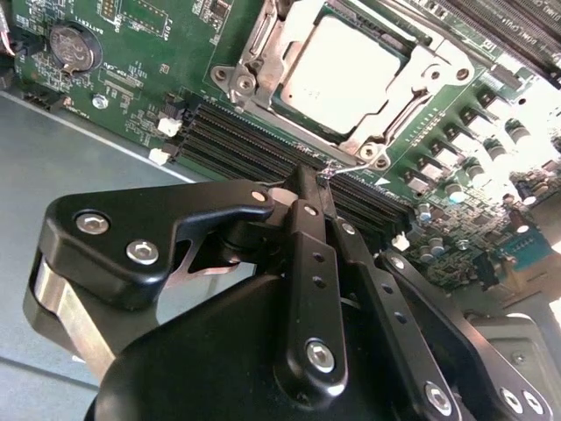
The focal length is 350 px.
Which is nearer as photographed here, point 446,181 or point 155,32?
point 155,32

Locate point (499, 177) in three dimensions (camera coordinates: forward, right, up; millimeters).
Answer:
(185, 118, 17)

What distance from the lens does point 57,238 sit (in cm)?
6.7

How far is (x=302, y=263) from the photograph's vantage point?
3.39 inches

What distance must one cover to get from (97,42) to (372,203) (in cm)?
16.6

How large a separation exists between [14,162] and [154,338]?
0.15m

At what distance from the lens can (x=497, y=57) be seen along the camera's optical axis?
0.477ft

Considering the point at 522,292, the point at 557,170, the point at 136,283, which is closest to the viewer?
the point at 136,283

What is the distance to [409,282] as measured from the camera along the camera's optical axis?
0.11 metres

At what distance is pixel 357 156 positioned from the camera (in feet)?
0.59

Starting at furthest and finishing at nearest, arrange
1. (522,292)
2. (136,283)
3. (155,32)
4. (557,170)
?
(522,292), (557,170), (155,32), (136,283)

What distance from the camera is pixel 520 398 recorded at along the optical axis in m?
0.08

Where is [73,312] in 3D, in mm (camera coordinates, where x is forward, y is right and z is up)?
(70, -42, -21)

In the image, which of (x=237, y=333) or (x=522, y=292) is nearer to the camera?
(x=237, y=333)

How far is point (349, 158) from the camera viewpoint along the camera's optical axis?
187 millimetres

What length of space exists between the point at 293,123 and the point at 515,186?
0.12m

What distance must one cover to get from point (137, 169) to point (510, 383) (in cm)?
18.5

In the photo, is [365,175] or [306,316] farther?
[365,175]

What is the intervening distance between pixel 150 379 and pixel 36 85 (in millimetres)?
191

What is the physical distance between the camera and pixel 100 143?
19.1cm

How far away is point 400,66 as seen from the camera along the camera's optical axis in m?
0.15

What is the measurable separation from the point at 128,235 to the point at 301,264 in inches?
1.59

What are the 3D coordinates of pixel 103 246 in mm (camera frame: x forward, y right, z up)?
(69, -35, -8)
